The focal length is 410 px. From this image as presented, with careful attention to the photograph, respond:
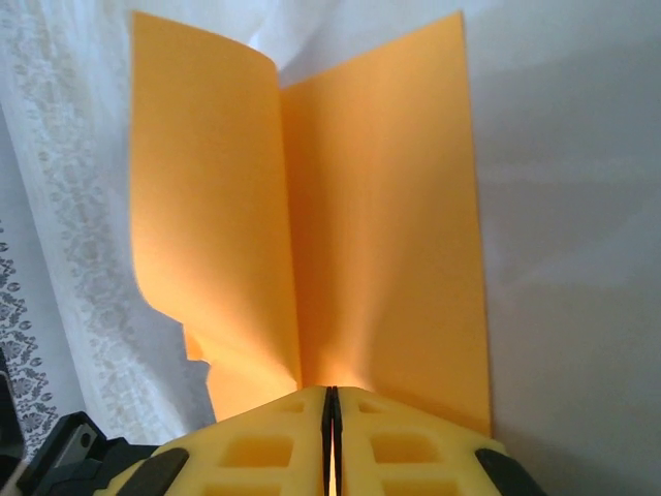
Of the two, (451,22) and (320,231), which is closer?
(451,22)

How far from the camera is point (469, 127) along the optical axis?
2.54 inches

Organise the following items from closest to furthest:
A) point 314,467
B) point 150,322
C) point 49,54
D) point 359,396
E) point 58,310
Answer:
point 314,467 < point 359,396 < point 150,322 < point 49,54 < point 58,310

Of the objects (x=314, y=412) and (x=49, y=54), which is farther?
(x=49, y=54)

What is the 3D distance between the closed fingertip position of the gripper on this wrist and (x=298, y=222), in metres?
0.044

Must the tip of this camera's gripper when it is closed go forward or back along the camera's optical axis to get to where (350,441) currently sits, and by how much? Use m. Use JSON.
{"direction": "back", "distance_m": 0.027}

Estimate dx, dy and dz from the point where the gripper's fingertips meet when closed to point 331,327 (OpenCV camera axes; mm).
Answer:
(-1, -17, 4)

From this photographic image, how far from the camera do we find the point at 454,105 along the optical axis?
65 millimetres

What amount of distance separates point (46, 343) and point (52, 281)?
116mm

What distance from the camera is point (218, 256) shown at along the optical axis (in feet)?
0.309

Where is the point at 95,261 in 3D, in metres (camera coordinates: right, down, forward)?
(-0.179, 0.007, 0.306)

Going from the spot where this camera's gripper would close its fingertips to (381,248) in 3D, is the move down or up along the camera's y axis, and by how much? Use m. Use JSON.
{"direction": "up", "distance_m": 0.036}

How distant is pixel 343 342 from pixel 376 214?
3.3 centimetres

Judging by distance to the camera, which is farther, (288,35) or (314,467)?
(288,35)

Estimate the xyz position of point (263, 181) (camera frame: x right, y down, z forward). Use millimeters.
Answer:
(-16, -17, 95)

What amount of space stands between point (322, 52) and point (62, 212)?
374mm

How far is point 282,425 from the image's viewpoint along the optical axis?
2.81 inches

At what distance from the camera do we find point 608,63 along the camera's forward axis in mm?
49

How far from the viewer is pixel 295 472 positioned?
0.058 meters

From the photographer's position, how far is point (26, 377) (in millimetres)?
597

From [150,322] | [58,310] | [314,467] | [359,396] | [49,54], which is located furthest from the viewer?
[58,310]

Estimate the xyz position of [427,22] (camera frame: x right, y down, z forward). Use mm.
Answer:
(16, -37, 66)

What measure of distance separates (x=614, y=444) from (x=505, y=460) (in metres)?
0.016

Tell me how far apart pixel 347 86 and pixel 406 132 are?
17 millimetres

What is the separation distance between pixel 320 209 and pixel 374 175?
18 mm

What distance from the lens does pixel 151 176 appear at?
0.090 metres

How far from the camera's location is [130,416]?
0.353 meters
